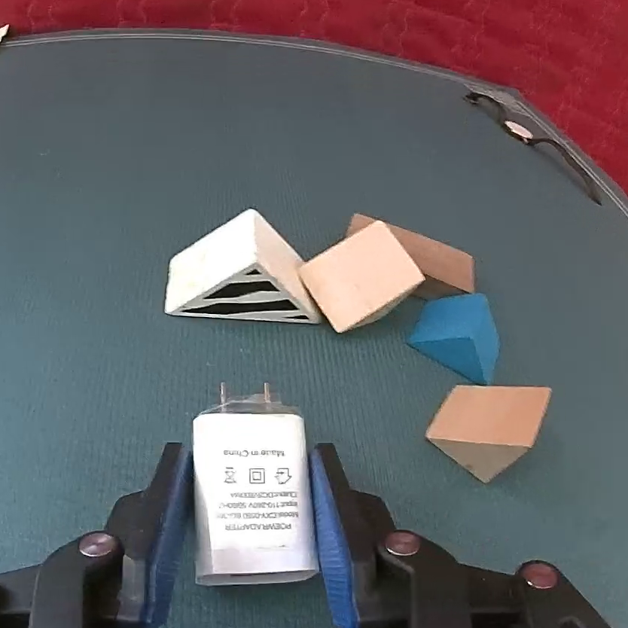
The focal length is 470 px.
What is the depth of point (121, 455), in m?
0.13
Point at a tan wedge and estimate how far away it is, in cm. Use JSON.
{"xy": [489, 428], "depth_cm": 13.4}
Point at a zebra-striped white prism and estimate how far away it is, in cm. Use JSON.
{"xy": [237, 274], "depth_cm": 15.4}
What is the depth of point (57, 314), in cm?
16.0
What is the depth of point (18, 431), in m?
0.13
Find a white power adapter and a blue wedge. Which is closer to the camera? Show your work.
White power adapter: at (252, 500), depth ≈ 10.5 cm
Blue wedge: at (455, 334), depth ≈ 16.0 cm
Comparison: 10.5 < 16.0
Closer to the camera: white power adapter
